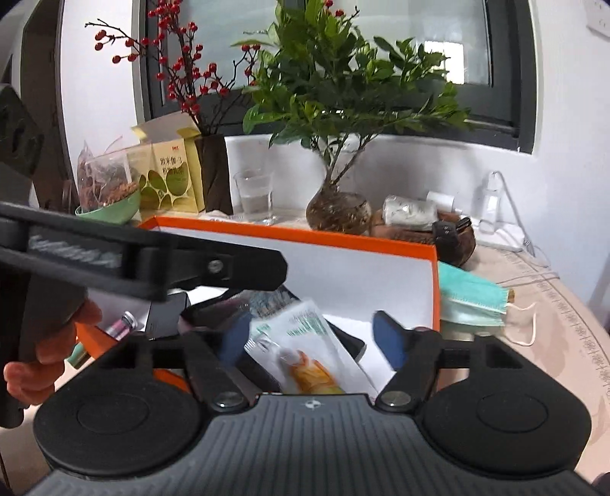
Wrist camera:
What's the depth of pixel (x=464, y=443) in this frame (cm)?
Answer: 3.8cm
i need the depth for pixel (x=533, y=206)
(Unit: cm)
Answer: 39.1cm
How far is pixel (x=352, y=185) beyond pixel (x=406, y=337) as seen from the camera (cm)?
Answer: 39.3cm
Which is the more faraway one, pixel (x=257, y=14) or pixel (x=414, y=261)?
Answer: Pixel (x=257, y=14)
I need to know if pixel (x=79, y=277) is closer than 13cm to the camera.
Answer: Yep
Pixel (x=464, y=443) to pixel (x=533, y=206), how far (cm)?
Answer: 51.7cm
